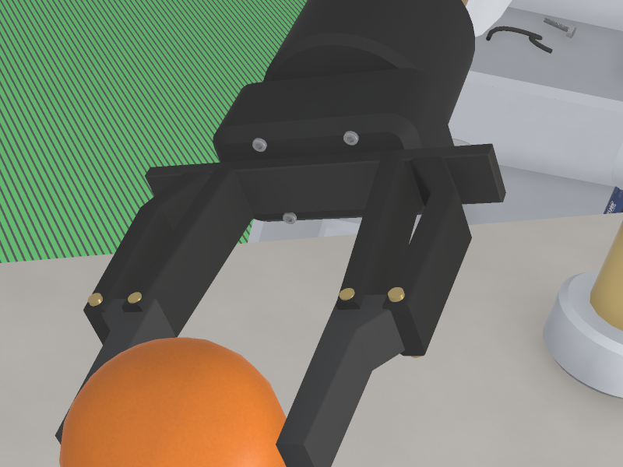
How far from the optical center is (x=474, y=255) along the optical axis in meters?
0.786

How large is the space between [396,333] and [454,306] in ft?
1.249

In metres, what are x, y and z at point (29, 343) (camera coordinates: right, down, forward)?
(-0.139, 0.054, 0.622)

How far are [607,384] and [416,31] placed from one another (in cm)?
31.6

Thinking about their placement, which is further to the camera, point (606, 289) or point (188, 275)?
point (606, 289)

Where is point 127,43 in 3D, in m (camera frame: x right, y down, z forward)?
(-0.421, -0.435, 2.879)

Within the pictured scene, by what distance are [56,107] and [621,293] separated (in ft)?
6.659

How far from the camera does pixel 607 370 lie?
68.7 centimetres

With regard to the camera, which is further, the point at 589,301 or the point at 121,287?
the point at 589,301

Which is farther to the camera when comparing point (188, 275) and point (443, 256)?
point (188, 275)

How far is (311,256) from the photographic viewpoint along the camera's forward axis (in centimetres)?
74.3

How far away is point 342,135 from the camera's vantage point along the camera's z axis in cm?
41.6

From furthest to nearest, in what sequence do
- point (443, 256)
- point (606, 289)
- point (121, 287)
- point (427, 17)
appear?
point (606, 289) > point (427, 17) > point (121, 287) > point (443, 256)

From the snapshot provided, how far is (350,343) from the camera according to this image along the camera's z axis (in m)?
0.349

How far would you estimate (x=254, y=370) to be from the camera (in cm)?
33.9

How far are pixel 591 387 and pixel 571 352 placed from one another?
0.022 m

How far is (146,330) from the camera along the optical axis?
1.270 ft

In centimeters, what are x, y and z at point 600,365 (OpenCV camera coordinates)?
(15.8, 7.2, 68.7)

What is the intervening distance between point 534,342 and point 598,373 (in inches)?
1.87

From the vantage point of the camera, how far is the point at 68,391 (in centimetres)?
60.1

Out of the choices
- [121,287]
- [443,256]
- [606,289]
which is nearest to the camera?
[443,256]

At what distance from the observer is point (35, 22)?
2.857 metres

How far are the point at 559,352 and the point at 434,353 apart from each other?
0.072m
